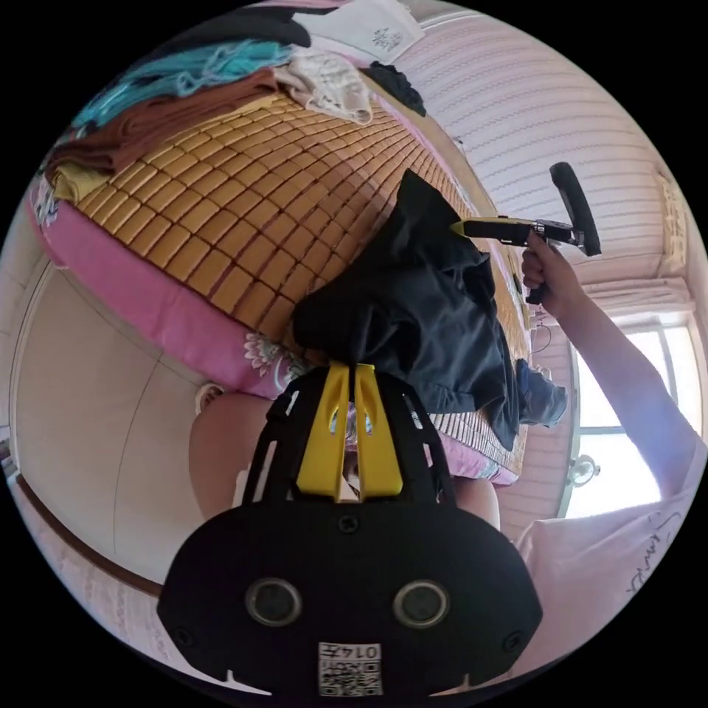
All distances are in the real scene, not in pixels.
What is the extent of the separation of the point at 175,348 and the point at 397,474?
207 millimetres

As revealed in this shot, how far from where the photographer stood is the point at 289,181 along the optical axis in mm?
186

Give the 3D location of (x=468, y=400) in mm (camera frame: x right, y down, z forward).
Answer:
(229, 80, 392)

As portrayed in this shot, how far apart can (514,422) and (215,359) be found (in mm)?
929

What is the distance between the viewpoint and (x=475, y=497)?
510 mm

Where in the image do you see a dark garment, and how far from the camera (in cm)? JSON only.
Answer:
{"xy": [542, 383], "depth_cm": 83.3}

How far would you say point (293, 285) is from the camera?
189 mm

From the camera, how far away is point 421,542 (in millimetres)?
41

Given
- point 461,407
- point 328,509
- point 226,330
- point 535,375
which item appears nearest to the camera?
point 328,509

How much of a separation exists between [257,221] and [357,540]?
24.4cm

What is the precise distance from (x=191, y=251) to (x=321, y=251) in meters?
0.134

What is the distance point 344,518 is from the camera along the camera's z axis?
0.155 feet

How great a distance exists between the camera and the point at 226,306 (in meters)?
0.151

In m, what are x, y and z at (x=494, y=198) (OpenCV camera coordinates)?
(1.258, -1.502, 1.301)

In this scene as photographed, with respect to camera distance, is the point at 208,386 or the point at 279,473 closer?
the point at 279,473

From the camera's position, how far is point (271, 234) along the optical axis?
0.572 feet

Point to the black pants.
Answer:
(420, 317)

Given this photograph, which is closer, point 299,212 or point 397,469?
point 397,469

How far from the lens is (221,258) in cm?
14.7
